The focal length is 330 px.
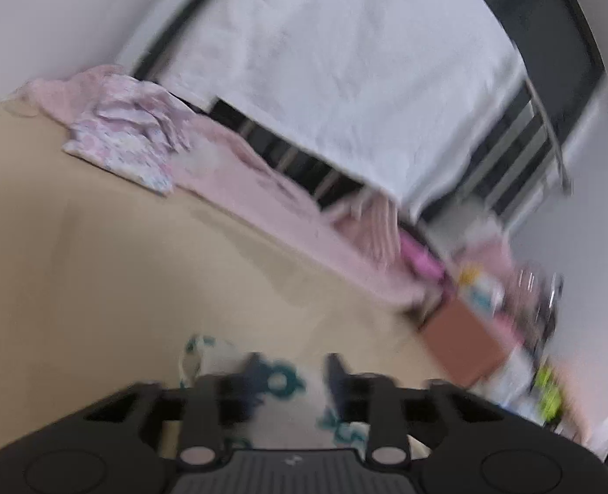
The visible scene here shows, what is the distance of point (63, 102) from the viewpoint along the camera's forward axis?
34.5 cm

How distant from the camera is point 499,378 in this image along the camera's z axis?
0.493 m

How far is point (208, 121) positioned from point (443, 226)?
73.8 centimetres

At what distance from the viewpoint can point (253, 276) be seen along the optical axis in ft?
1.203

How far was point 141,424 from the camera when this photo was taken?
0.205ft

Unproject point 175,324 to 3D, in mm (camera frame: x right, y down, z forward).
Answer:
(-91, 53, 211)

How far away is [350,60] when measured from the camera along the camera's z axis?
672 millimetres

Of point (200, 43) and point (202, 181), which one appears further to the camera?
point (200, 43)

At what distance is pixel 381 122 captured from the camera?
2.455 feet

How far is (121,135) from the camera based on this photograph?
0.345 meters

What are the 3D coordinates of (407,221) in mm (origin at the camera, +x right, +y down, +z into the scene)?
(300, -78, 907)

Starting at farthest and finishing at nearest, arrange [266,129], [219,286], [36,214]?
[266,129] > [219,286] > [36,214]

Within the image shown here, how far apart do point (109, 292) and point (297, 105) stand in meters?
0.634

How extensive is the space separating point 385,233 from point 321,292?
1.303 ft

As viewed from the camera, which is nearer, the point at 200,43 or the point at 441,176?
the point at 200,43

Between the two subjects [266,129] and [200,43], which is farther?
[266,129]

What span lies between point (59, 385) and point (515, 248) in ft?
4.832

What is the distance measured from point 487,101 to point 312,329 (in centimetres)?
87.7

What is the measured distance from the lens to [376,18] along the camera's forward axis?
62.8cm

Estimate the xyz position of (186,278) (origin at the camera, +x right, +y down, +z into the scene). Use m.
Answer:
(-0.102, 0.026, 0.269)

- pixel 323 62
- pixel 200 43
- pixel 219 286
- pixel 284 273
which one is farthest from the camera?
pixel 323 62

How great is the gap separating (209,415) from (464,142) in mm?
974

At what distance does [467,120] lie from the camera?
0.812m
